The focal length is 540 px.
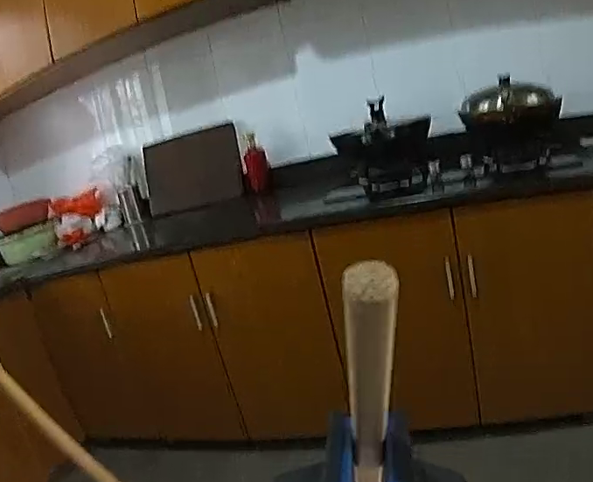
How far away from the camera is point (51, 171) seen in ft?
7.944

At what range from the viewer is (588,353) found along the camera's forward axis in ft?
4.351

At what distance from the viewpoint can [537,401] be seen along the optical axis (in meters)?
1.416

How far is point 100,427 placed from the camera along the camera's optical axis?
6.434ft

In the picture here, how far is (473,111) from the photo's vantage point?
148.3 cm

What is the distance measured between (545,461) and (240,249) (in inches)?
42.13

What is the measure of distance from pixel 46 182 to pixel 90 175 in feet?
1.202

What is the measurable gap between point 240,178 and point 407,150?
2.406ft

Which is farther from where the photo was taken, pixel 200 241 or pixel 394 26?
pixel 394 26

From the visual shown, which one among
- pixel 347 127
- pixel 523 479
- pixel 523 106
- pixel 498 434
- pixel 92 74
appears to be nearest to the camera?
pixel 523 479

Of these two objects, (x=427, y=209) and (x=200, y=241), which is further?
(x=200, y=241)

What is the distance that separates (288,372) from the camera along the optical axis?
1.620m

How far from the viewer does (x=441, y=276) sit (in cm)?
139.5

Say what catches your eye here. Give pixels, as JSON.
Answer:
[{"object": "long chopstick", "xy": [21, 397]}]

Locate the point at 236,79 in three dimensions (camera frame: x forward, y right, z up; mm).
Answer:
(2029, -243, 630)

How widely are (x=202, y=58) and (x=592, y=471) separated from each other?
198.5 cm

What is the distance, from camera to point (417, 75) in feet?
5.957

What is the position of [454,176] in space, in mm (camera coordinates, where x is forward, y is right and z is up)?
(1438, 432, 184)
